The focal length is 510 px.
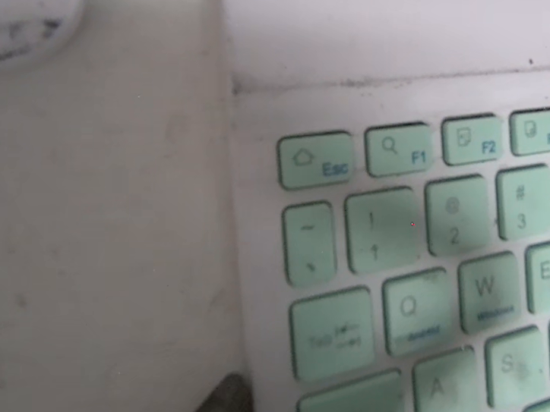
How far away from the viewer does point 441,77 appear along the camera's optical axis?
0.311ft

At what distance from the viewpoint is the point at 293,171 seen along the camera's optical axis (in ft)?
0.31

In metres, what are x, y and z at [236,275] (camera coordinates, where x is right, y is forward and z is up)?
(-0.006, 0.108, -0.012)

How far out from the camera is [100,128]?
0.10 meters

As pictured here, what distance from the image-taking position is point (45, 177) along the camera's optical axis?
99 mm

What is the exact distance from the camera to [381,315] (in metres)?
0.10

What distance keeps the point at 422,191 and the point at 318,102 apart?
26mm

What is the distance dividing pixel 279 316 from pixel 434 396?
3.5cm

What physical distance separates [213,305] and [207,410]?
0.062 feet

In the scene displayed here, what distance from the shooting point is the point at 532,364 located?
0.11m

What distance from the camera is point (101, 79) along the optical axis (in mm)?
97

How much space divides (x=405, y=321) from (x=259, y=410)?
29mm

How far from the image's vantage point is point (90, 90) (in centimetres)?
9.7

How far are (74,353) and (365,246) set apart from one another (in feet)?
0.17

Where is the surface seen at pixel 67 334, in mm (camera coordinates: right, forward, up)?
(-33, 104, -19)

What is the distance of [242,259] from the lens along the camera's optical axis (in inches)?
3.81

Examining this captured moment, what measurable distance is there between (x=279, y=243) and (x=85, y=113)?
39 millimetres

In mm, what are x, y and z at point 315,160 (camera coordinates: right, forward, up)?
(8, 95, 8)
